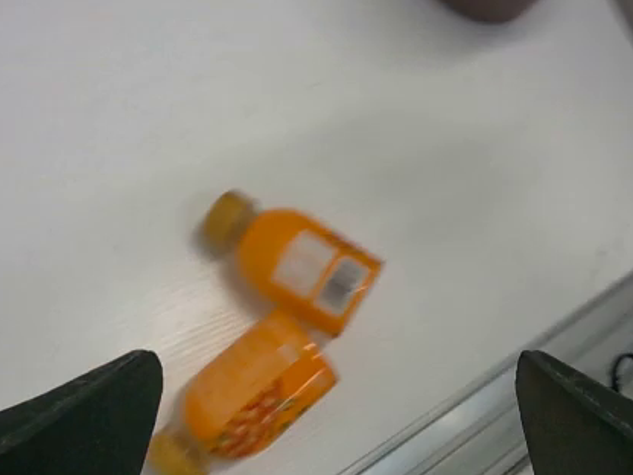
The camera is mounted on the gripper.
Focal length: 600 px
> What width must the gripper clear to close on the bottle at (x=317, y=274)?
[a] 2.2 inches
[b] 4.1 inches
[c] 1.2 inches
a
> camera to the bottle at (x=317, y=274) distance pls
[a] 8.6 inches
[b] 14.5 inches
b
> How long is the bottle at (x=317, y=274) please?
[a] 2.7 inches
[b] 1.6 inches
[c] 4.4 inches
c
